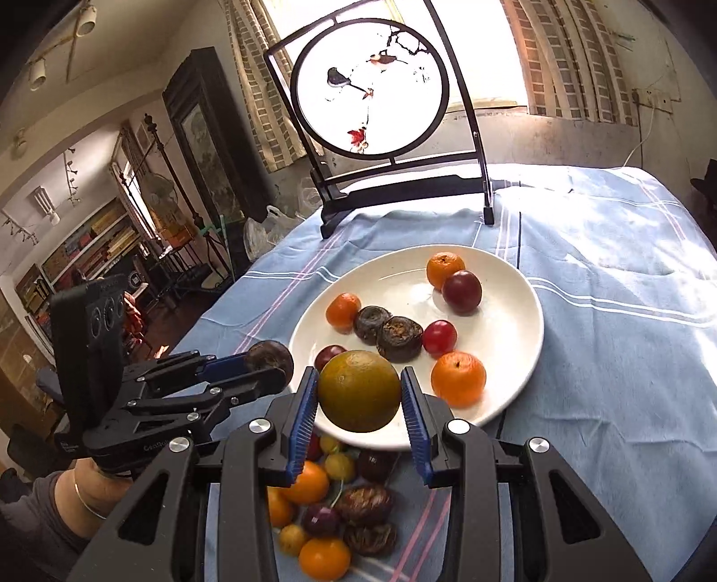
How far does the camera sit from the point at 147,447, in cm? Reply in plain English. The distance from the camera to the point at 147,447 is 9.3 centimetres.
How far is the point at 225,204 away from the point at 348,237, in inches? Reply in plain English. The distance from the point at 225,204 to the point at 348,237 is 60.3 inches.
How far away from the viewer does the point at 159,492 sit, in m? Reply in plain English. The point at 159,492 has a depth from the camera of 0.045 metres.
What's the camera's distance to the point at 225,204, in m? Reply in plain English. Measured from the camera, the point at 225,204 is 1.616 metres away.
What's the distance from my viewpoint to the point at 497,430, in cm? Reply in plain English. The z-distance from the camera to the point at 497,430 is 17.9 centimetres.
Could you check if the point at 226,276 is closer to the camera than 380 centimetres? Yes
